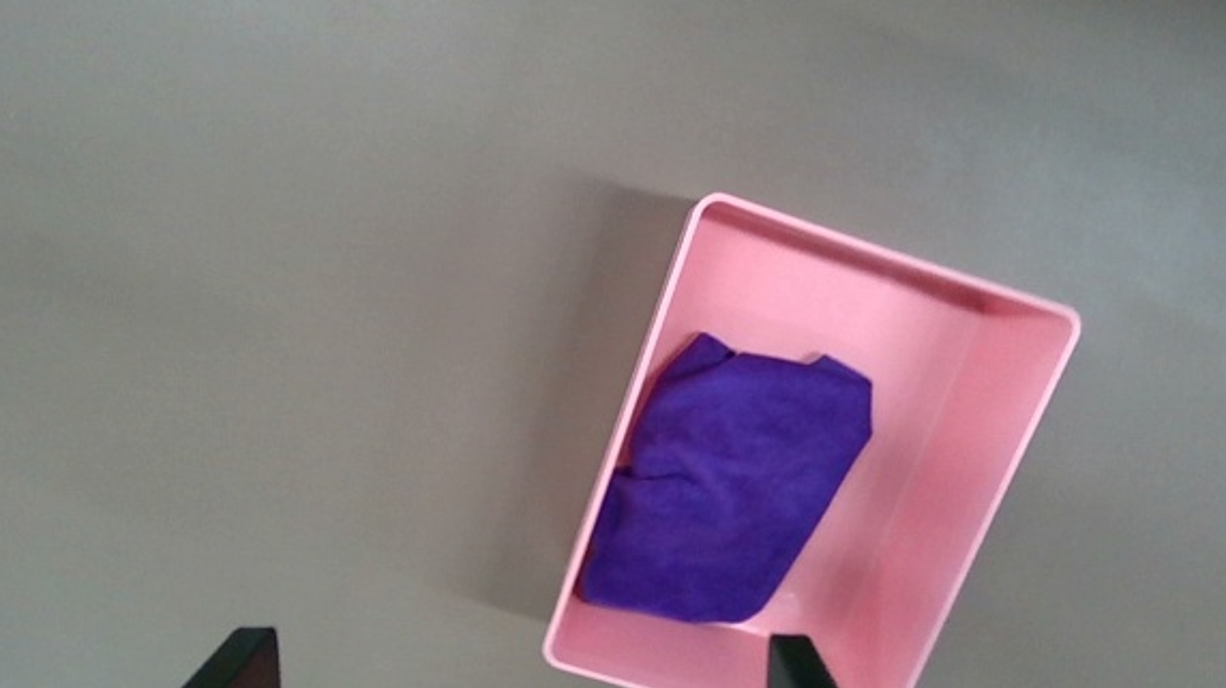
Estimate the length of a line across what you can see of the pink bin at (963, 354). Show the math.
Physical size ≈ 25.4 cm
Edge pixels: (618, 422), (979, 543)
Size in the image = √((979 − 618)² + (543 − 422)²) = 381 px
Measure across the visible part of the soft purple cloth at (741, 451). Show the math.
Physical size ≈ 21.9 cm
Edge pixels: (660, 614), (786, 361)
Size in the image = √((786 − 660)² + (614 − 361)²) = 283 px
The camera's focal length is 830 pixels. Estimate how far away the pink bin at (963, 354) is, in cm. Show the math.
Distance from the camera = focal length × physical size ÷ size in the image = 830 × 25.4 ÷ 381 = 55.3 cm
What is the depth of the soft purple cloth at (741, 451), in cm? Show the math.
Distance from the camera = focal length × physical size ÷ size in the image = 830 × 21.9 ÷ 283 = 64.2 cm
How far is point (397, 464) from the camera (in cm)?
62.2
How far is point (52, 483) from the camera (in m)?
0.63
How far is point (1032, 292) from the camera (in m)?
0.58
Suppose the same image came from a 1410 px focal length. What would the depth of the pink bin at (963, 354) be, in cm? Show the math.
Distance from the camera = focal length × physical size ÷ size in the image = 1410 × 25.4 ÷ 381 = 94.0 cm
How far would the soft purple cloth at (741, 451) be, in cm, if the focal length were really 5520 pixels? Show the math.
Distance from the camera = focal length × physical size ÷ size in the image = 5520 × 21.9 ÷ 283 = 427.2 cm
